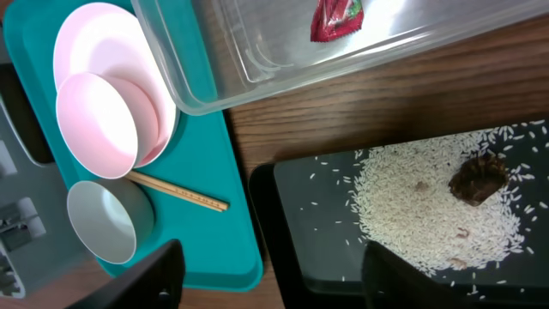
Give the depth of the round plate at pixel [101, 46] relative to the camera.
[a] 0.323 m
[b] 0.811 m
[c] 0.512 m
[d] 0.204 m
a
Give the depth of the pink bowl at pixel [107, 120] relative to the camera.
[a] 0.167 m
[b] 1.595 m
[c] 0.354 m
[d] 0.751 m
c
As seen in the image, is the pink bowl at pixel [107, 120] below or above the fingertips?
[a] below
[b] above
b
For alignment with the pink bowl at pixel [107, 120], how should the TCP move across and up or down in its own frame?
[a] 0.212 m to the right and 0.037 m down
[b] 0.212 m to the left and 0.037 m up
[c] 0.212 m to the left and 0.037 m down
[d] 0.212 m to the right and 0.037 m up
c
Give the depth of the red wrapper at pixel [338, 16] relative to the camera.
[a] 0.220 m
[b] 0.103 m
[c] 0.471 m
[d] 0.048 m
a
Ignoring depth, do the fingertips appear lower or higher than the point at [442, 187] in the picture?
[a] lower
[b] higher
a
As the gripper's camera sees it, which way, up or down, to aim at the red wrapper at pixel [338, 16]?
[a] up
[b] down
a
